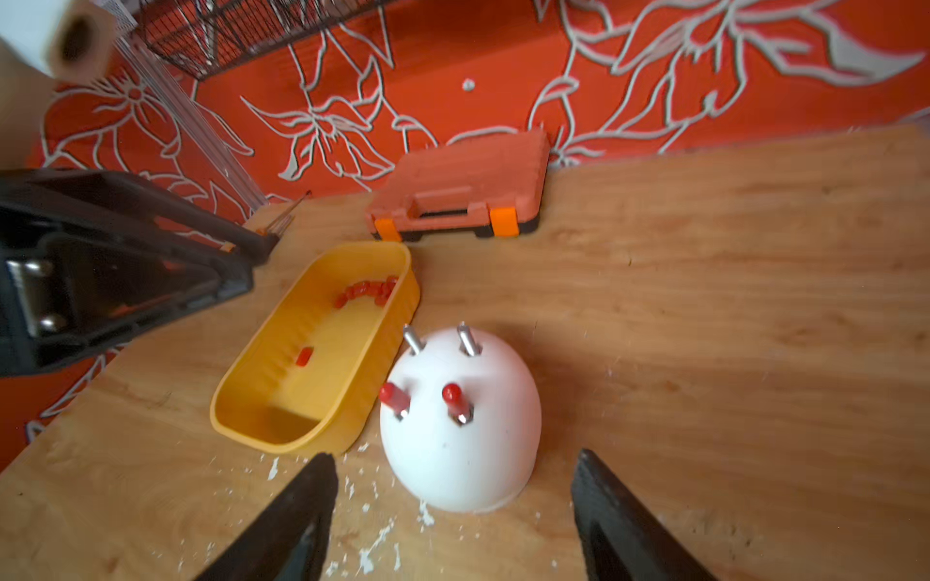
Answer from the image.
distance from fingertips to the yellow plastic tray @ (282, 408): 36.5 centimetres.
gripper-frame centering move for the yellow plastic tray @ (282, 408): Left 20.6 centimetres / down 20.7 centimetres.
